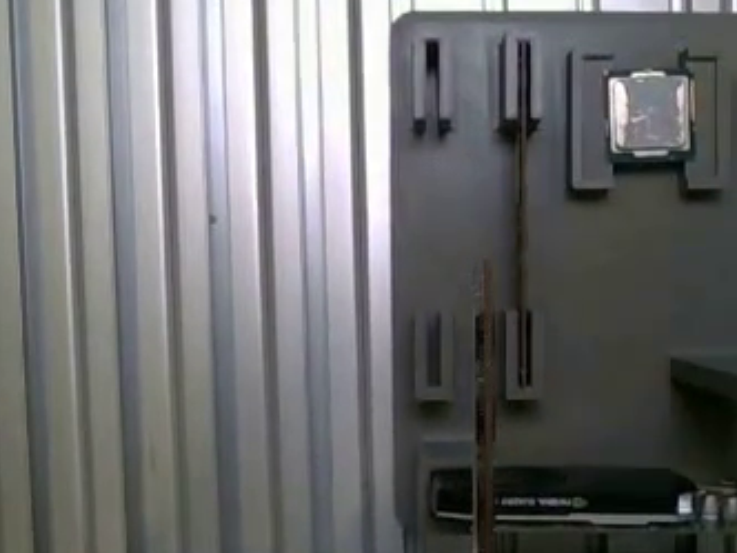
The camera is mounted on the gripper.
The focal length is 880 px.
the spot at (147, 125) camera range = 37.4 cm
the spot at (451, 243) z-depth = 36.2 cm
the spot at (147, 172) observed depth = 37.4 cm
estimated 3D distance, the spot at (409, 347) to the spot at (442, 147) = 8.3 cm
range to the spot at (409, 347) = 36.1 cm
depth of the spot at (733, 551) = 36.3 cm
